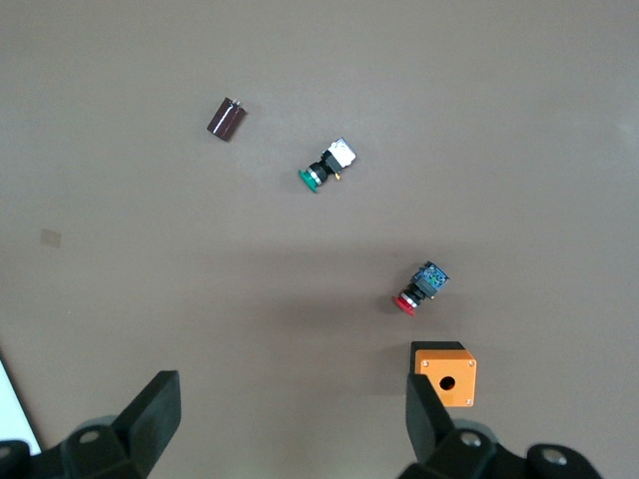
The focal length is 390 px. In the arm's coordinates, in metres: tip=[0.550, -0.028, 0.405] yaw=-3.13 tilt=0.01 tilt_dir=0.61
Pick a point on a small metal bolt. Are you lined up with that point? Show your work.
Small metal bolt: at (553, 456)
Spot straight below the gripper: (315, 247)
Offset right in the picture: about 0.068 m
Offset up in the picture: about 0.014 m, after correcting for the viewing angle (in raw pixels, the point is below the landing spot)
Picture right, in the arm's axes = (cos(yaw), sin(yaw)) = (cos(-3.13), sin(-3.13)) = (-1.000, -0.012)
Picture up, in the arm's axes = (-sin(yaw), cos(yaw)) = (0.012, -1.000)
Move = offset right * picture right + offset up * picture up = 0.068 * (-1.000, -0.012) + 0.014 * (0.012, -1.000) = (-0.068, -0.015) m
Goal = tip + move = (0.550, -0.028) + (-0.068, -0.015) = (0.482, -0.043) m
Length of the move = sqrt((-0.068)^2 + (-0.015)^2) = 0.070 m
Lined up (within 0.02 m)? 0.070 >= 0.02, so no
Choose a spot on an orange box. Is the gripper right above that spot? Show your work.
Orange box: at (444, 361)
Spot straight below the gripper: (315, 247)
Offset right in the picture: about 0.176 m
Offset up in the picture: about -0.153 m
Picture right, in the arm's axes = (cos(yaw), sin(yaw)) = (cos(-3.13), sin(-3.13)) = (-1.000, -0.012)
Picture up, in the arm's axes = (-sin(yaw), cos(yaw)) = (0.012, -1.000)
Move = offset right * picture right + offset up * picture up = 0.176 * (-1.000, -0.012) + (-0.153) * (0.012, -1.000) = (-0.178, 0.151) m
Goal = tip + move = (0.550, -0.028) + (-0.178, 0.151) = (0.372, 0.123) m
Length of the move = sqrt((-0.178)^2 + 0.151^2) = 0.233 m
Lined up (within 0.02 m)? 0.233 >= 0.02, so no
